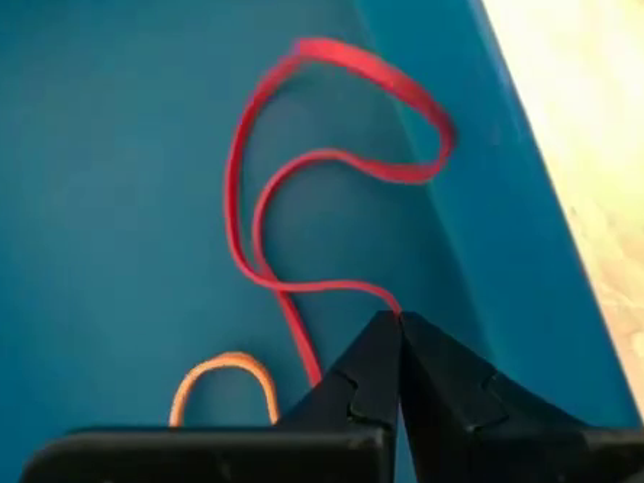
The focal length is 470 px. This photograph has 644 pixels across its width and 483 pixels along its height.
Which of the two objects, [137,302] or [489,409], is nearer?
[489,409]

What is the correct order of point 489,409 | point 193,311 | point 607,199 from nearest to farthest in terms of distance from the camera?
point 489,409 → point 607,199 → point 193,311

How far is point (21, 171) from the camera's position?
13.7cm

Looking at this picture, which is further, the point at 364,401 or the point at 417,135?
the point at 417,135

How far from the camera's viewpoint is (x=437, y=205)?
118 millimetres

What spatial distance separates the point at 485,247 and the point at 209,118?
0.258ft

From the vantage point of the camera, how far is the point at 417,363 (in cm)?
8.0

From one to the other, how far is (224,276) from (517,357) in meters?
0.079

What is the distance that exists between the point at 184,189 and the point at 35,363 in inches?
2.72

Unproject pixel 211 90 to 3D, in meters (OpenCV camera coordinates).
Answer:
(-0.029, -0.040, 0.126)

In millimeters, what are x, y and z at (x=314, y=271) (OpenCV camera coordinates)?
(-2, 8, 124)

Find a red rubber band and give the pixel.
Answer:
[263,203]

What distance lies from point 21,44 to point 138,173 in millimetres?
49

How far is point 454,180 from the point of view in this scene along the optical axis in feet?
0.374

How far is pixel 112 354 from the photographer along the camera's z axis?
136 mm

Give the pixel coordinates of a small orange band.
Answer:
(224, 379)

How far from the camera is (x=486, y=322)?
0.118 m

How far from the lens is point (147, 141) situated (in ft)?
0.426

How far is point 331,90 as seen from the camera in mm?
120
